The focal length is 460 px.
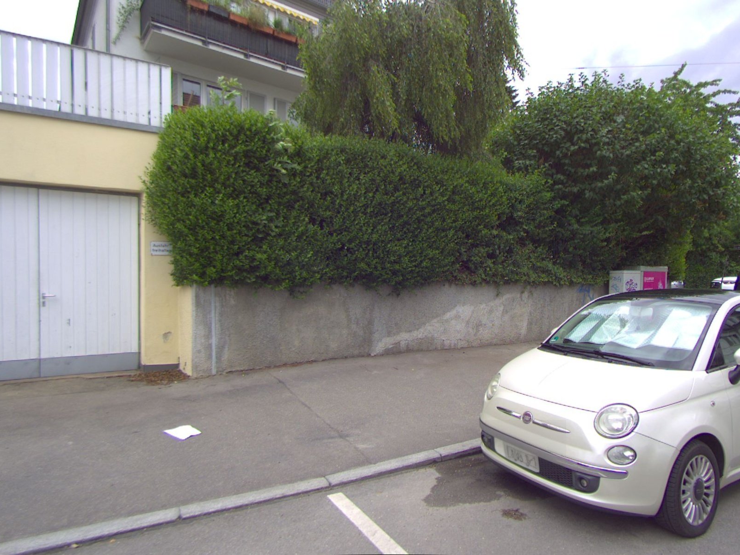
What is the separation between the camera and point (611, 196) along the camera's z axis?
9937mm

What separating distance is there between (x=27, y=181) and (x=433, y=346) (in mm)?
6296

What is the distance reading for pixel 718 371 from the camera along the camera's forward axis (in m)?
3.00

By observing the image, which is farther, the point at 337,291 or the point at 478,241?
the point at 478,241

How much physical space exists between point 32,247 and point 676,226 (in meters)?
11.5

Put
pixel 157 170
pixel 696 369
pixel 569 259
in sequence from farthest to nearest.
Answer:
pixel 569 259
pixel 157 170
pixel 696 369

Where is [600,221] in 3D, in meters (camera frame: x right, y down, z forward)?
(4.79, -1.12, 9.23)

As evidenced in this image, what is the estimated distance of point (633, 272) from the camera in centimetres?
992

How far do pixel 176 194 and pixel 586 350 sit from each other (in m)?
5.18

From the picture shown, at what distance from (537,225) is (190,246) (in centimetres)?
645

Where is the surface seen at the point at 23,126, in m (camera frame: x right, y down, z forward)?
(-4.36, -1.82, 6.01)

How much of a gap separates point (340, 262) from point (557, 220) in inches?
199

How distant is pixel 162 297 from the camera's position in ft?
22.2

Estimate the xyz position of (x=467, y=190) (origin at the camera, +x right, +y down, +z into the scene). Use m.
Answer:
(1.69, -1.44, 7.81)

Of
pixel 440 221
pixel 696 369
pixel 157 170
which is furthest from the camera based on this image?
pixel 440 221

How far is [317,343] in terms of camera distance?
702 cm

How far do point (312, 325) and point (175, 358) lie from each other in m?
2.03

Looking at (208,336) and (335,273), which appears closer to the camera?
(208,336)

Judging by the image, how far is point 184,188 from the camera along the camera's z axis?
6.00 meters

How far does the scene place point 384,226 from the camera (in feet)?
23.7

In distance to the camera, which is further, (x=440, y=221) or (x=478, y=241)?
(x=478, y=241)

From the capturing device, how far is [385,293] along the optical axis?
24.7ft

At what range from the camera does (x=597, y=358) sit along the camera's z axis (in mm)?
3294
